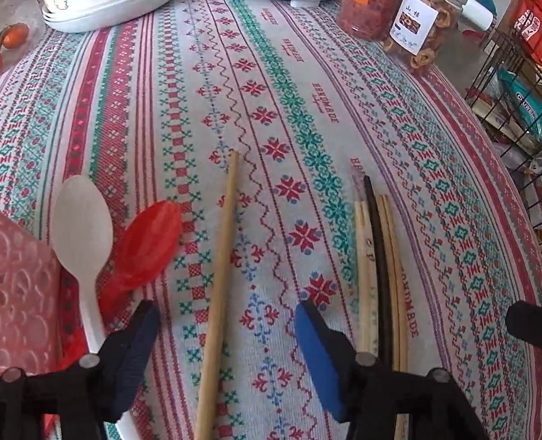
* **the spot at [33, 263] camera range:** 89 mm
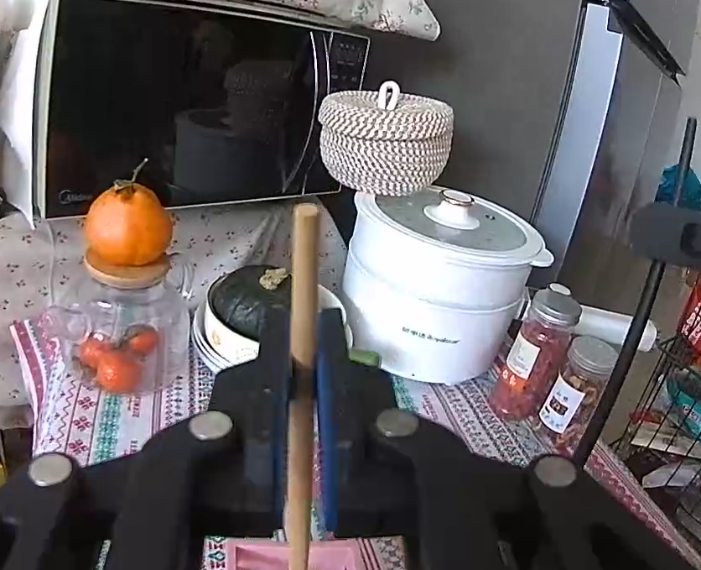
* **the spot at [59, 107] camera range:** 429 mm
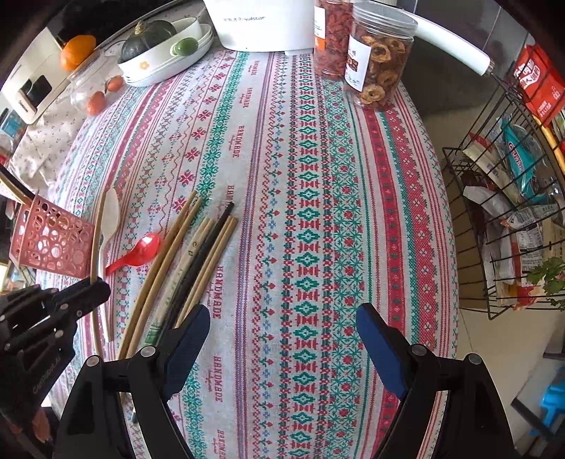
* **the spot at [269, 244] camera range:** 166 mm
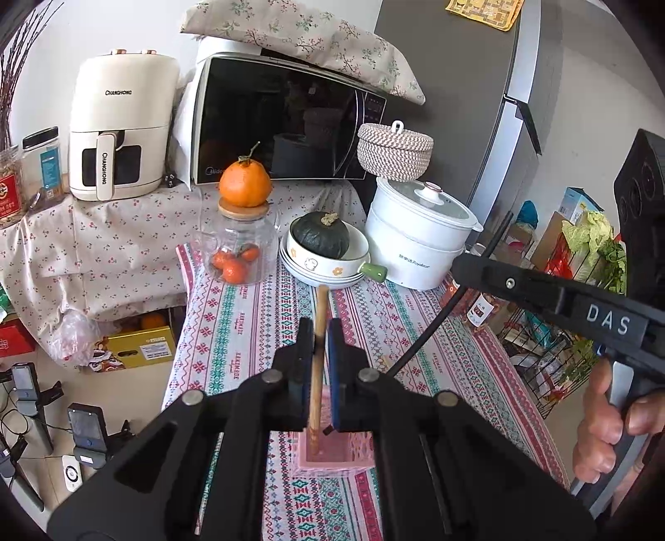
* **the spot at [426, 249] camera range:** 442 mm
